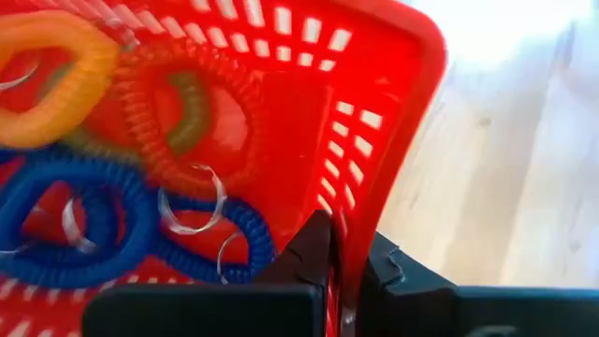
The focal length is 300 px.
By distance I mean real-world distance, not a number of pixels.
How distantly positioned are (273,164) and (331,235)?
72 millimetres

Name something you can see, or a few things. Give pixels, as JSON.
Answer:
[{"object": "red tray", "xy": [375, 111]}]

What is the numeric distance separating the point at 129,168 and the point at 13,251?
0.169ft

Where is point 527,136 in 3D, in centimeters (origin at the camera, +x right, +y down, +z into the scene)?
(18.5, -2.9, 24.6)

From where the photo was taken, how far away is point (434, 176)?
0.655 feet

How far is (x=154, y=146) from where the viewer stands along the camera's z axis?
0.13 meters

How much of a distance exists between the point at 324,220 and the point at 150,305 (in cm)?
6.4

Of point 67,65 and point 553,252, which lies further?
point 553,252

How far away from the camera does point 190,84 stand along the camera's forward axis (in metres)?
0.14

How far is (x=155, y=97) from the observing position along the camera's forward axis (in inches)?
5.45

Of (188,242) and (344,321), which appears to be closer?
(344,321)

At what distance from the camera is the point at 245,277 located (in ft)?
0.46

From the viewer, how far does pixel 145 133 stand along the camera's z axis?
0.431 ft

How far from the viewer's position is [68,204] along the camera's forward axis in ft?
0.41

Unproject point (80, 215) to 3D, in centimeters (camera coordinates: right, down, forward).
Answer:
(-9.4, 1.9, 12.7)

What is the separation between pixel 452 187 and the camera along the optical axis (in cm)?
20.3

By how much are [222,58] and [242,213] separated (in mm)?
74
